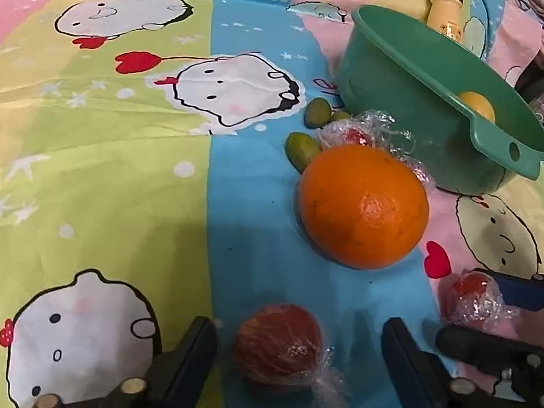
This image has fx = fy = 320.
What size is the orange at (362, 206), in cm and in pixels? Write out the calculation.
Physical size ≈ 6.2 cm
Edges: (314, 158), (408, 252)
Apparent size = √((408 − 314)² + (252 − 158)²) = 133 px
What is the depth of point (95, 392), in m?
0.089
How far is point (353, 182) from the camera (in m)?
0.134
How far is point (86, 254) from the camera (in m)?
0.118
